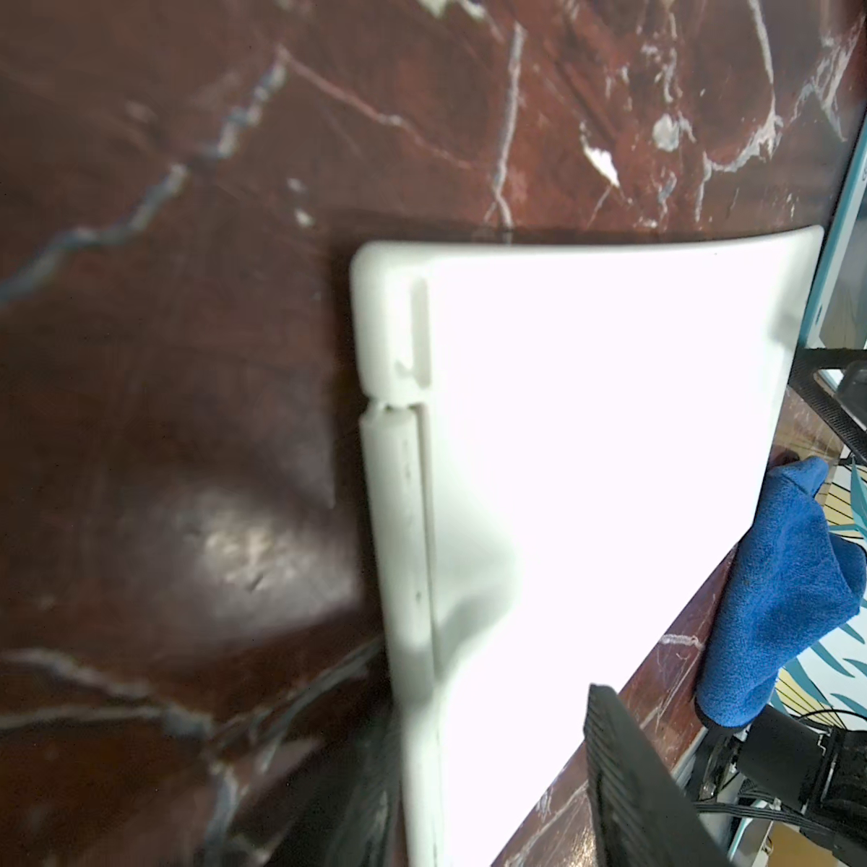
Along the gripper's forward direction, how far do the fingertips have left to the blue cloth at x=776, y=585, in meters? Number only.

0.162

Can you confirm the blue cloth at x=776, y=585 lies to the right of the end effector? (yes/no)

Yes

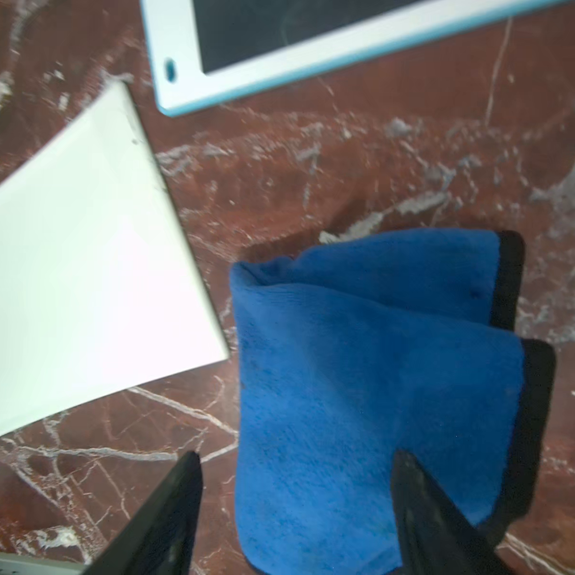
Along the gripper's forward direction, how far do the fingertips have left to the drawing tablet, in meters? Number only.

0.114

